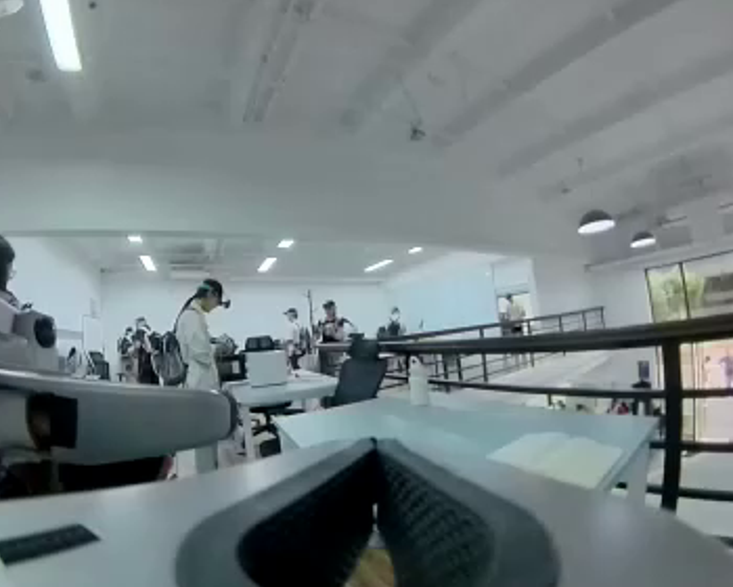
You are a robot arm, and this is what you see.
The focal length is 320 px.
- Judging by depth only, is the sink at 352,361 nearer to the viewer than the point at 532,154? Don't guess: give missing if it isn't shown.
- missing
